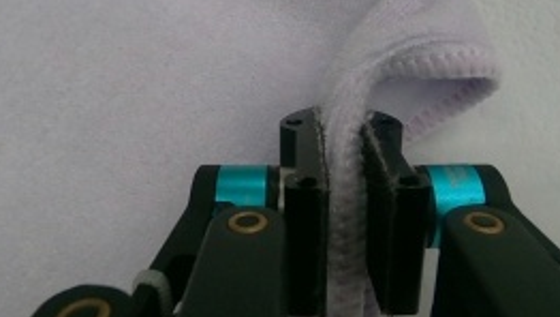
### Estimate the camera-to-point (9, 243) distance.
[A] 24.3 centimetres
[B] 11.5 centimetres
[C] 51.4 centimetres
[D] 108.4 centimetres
B

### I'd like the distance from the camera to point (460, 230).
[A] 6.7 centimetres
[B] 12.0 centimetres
A

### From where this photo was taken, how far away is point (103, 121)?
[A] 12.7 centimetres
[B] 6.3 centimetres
A

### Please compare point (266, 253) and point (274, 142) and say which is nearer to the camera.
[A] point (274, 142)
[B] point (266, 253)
B

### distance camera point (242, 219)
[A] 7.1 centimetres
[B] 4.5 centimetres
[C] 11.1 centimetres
A

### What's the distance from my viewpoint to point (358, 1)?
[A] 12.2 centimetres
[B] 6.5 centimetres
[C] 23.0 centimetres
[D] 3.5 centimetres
A

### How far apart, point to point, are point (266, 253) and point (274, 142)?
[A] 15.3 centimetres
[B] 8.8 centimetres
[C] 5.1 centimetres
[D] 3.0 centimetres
C

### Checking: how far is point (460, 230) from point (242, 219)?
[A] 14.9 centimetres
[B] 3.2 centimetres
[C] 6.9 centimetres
B

